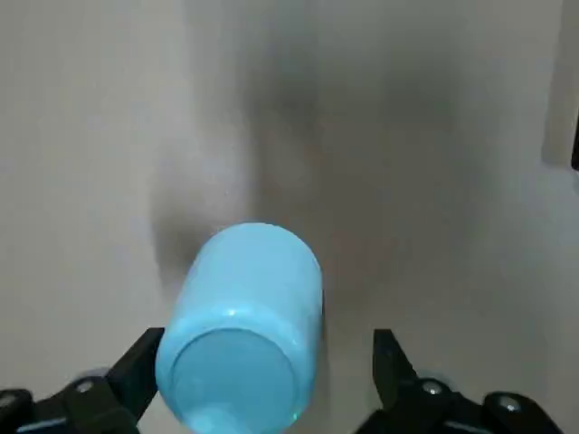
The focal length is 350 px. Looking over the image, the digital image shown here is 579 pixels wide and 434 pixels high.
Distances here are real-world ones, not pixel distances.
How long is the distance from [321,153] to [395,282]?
8.3 centimetres

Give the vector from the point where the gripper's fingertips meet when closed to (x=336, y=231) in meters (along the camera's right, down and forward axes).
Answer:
(0.033, -0.045, 0.035)

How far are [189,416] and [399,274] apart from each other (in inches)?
5.05

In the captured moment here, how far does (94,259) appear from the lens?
193mm

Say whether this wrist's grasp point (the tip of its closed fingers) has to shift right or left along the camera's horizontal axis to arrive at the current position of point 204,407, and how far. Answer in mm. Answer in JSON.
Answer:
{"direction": "left", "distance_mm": 21}

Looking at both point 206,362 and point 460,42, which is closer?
point 206,362

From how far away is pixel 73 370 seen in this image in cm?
20.7

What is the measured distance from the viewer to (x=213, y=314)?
0.12m

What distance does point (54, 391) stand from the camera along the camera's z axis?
21.0 centimetres

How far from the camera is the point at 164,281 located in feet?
0.64

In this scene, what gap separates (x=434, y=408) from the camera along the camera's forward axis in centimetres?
8.8

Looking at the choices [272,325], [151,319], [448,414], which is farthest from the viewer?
[151,319]

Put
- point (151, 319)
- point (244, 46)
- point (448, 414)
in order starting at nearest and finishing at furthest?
point (448, 414), point (244, 46), point (151, 319)

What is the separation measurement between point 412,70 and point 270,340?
14.6 cm

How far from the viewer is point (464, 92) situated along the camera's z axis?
0.579 feet

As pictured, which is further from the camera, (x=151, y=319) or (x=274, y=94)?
(x=151, y=319)

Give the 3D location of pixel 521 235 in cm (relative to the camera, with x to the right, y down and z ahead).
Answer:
(12.7, 0.7, 19.2)

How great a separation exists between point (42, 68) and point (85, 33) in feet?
0.09

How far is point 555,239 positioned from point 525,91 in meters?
0.08

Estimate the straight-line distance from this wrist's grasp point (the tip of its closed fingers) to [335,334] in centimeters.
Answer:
6.0

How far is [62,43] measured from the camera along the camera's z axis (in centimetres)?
17.1

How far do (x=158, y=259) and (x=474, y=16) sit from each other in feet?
0.67

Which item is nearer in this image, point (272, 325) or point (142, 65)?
point (272, 325)

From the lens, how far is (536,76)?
17.5 cm

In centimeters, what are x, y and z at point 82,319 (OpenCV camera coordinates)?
(-12.0, 5.6, 20.1)

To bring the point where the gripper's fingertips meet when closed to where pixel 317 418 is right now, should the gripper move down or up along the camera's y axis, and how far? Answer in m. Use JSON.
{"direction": "down", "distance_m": 0.070}

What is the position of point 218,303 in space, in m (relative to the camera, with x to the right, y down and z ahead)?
(-0.024, 0.027, 0.118)
